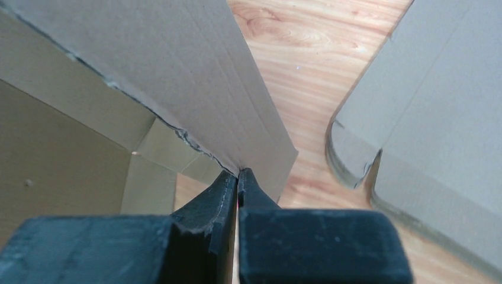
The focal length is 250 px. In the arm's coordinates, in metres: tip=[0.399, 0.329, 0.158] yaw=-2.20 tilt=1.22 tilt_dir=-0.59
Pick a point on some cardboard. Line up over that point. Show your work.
Cardboard: at (419, 115)
Going straight down, the gripper lands at: (238, 171)
Gap right in the picture ≈ 0.182 m
Gap up in the picture ≈ 0.085 m
Picture right, in the arm's axes = (cos(yaw), sin(yaw)) = (cos(-2.20), sin(-2.20)) = (-0.589, -0.808)
Picture up, in the arm's axes = (-sin(yaw), cos(yaw)) = (0.808, -0.589)
Move = gap right · picture right + gap up · picture up = 0.182 · (-0.589, -0.808) + 0.085 · (0.808, -0.589) = (-0.039, -0.197) m
New position = tip + move = (0.399, 0.329) + (-0.039, -0.197) = (0.360, 0.132) m
Length of the move = √((-0.039)² + (-0.197)²) = 0.201 m
Lined up before moving (within 0.02 m)? 0.201 ≥ 0.02, so no
